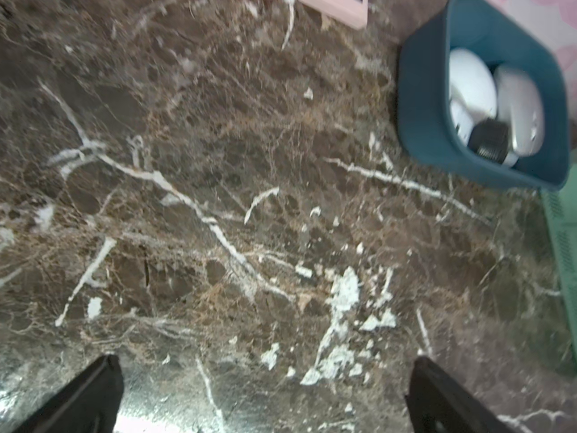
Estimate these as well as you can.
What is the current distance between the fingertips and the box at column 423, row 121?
about 11.1 inches

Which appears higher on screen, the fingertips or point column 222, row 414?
the fingertips

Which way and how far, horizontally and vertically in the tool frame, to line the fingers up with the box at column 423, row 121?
right 6.2 inches, up 0.9 inches

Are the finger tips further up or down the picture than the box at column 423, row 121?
down

